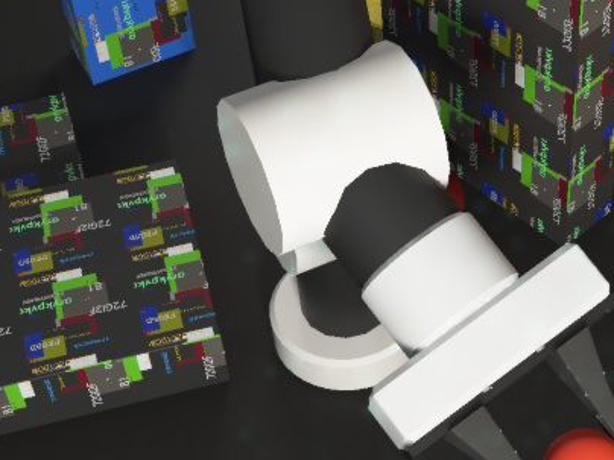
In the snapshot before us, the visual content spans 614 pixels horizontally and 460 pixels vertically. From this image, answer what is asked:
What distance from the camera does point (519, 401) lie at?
1050 millimetres

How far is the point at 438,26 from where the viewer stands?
1.106 m

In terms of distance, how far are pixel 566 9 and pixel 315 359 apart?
11.80 inches

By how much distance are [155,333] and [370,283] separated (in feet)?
1.138

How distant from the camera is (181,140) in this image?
1262mm

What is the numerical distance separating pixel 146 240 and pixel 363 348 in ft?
0.620

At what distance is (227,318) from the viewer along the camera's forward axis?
3.692ft

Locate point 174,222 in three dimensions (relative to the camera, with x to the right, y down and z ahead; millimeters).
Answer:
(-101, -6, 1122)

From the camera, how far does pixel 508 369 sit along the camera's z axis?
2.376 feet

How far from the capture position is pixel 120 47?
130.4 cm

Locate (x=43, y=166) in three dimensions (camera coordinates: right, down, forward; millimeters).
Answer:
(-216, -52, 1214)

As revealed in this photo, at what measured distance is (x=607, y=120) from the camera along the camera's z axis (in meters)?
1.078

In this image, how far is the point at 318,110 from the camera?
733mm

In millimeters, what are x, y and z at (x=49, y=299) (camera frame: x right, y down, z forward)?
(-188, 51, 1081)

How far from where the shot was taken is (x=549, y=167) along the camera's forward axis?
3.598 ft
